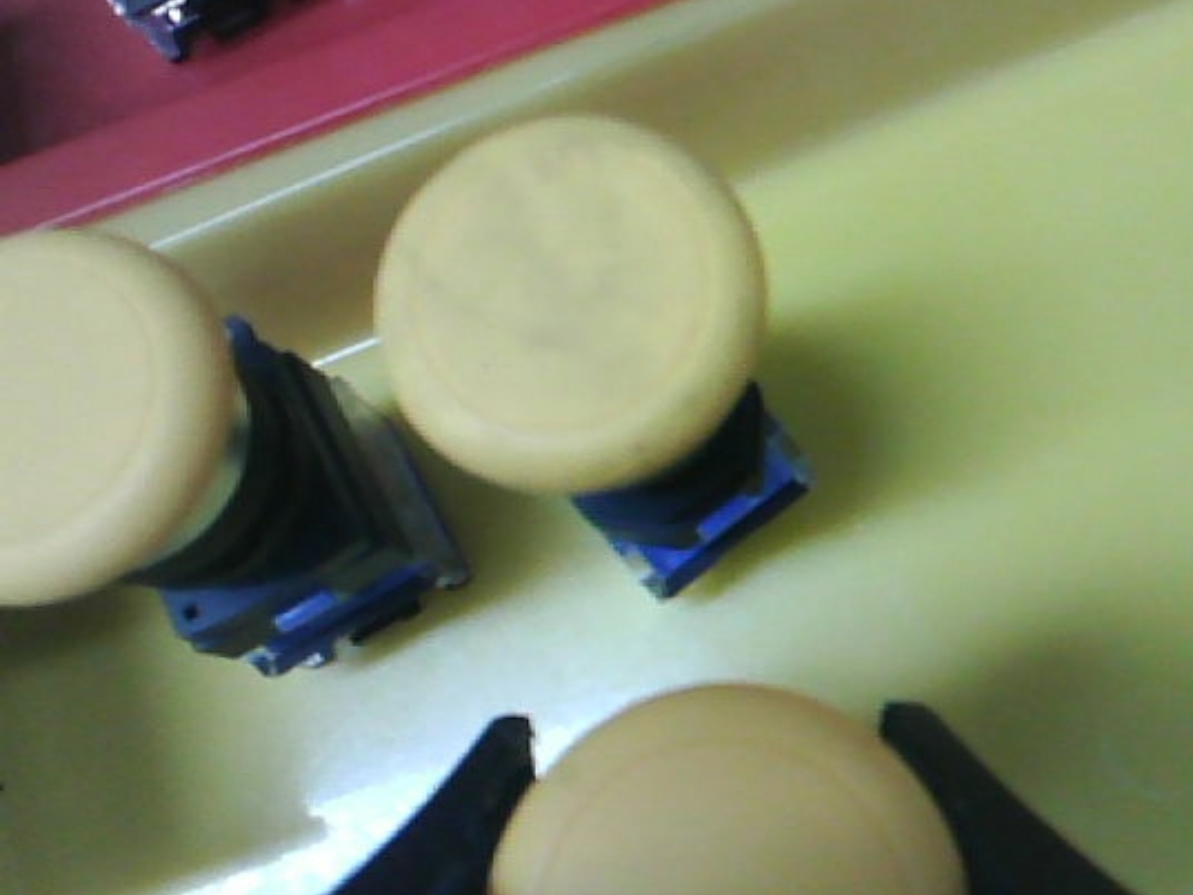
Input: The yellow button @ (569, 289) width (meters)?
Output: 0.037
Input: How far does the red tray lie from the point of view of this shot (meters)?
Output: 0.168
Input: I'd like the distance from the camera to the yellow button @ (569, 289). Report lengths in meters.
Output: 0.105
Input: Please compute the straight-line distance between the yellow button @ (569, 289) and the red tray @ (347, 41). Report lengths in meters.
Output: 0.090
